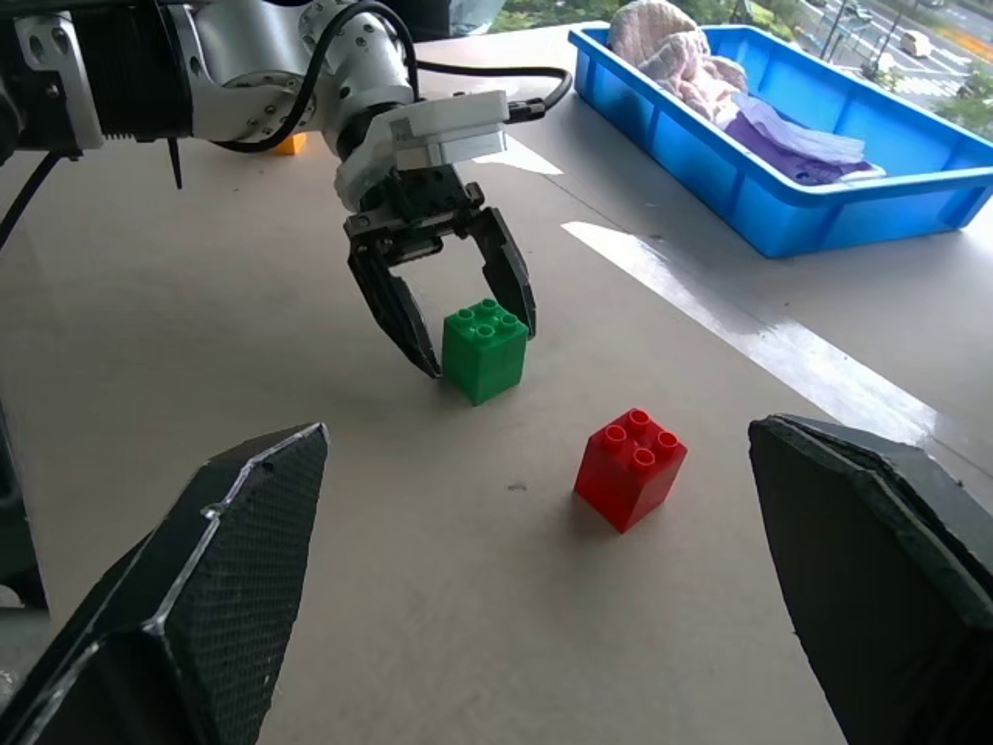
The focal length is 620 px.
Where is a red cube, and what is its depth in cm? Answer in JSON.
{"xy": [632, 458], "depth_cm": 23.7}
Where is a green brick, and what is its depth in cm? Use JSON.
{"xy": [484, 342], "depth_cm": 27.9}
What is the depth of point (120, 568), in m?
0.062
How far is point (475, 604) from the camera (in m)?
0.226
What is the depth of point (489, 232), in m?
0.315
